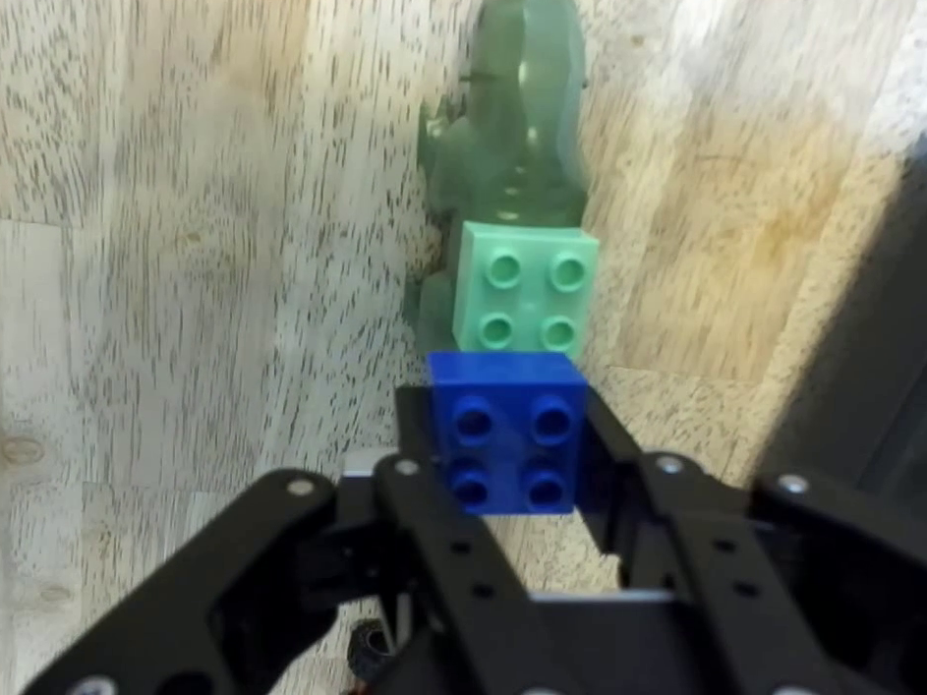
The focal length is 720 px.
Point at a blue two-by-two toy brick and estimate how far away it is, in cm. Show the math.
Location: (510, 438)
Endpoints: (507, 352), (510, 514)
Size in the image = √((510 - 507)² + (514 - 352)²) = 162 px
Real size ≈ 3.7 cm
Depth = focal length · real size / size in the image = 720 · 3.7 / 162 = 16.4 cm
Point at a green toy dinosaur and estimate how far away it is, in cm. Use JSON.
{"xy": [526, 134], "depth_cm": 18.7}
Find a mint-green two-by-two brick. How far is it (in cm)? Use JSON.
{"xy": [526, 288], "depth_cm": 18.2}
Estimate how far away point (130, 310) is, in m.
0.25
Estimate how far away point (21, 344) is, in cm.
25.1
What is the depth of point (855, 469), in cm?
25.4
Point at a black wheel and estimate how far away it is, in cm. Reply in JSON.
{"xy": [371, 649], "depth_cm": 29.9}
